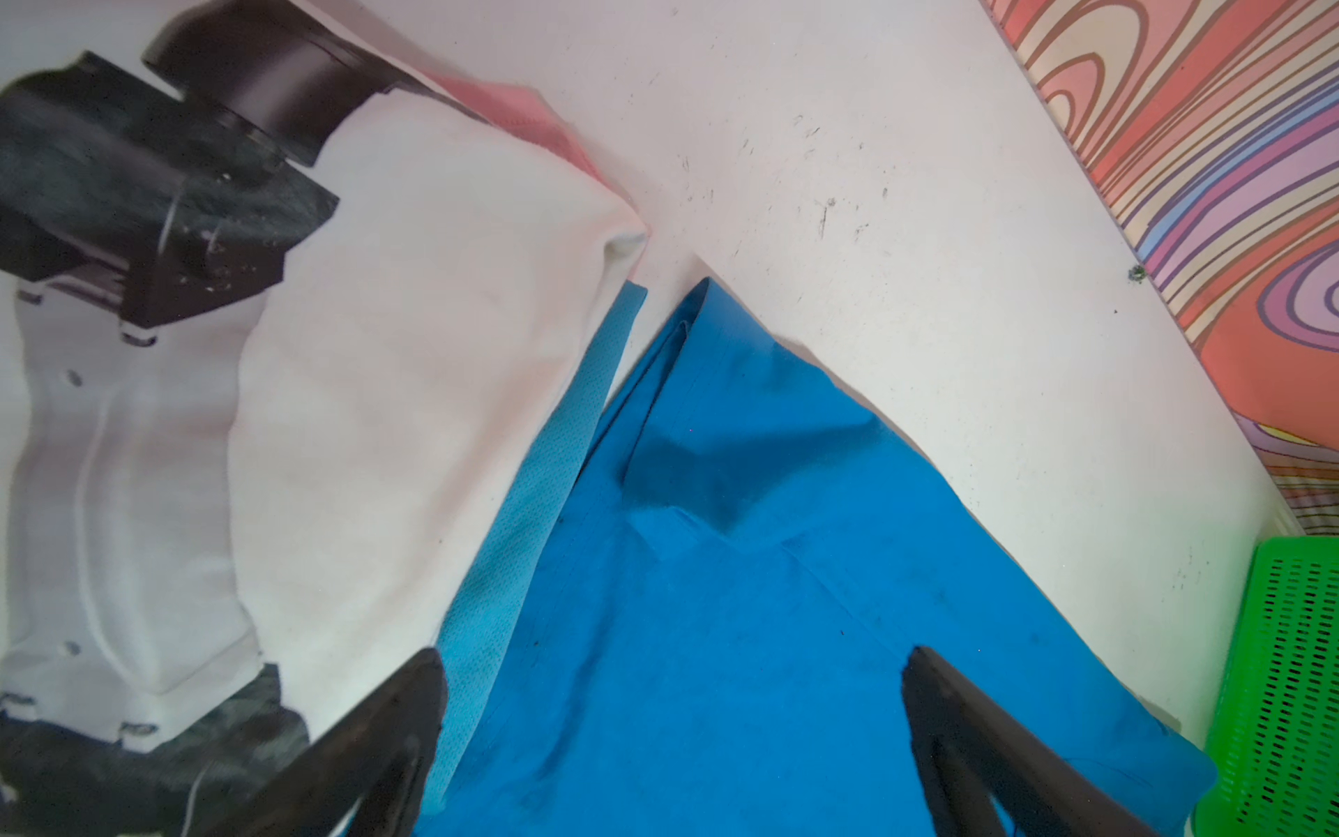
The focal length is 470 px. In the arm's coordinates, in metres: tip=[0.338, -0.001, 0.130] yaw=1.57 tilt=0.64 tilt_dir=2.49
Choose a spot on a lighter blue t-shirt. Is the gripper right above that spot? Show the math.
Lighter blue t-shirt: at (522, 522)
Where the gripper would land: (554, 547)
Offset right in the image: about -0.017 m
Offset up in the image: about 0.017 m
Image right, in the arm's axes = (cos(yaw), sin(yaw)) = (cos(1.57), sin(1.57)) = (0.001, 1.000)
Image up, in the arm's axes = (-sin(yaw), cos(yaw)) = (-1.000, 0.001)
Move = offset right * image right + offset up * image up = -0.017 * (0.001, 1.000) + 0.017 * (-1.000, 0.001) = (-0.017, -0.017) m
Goal = tip + move = (0.338, -0.001) + (-0.017, -0.017) = (0.321, -0.018) m
Distance to move = sqrt((-0.017)^2 + (-0.017)^2) = 0.024 m
Lined up (within 0.02 m)? 0.024 >= 0.02, so no
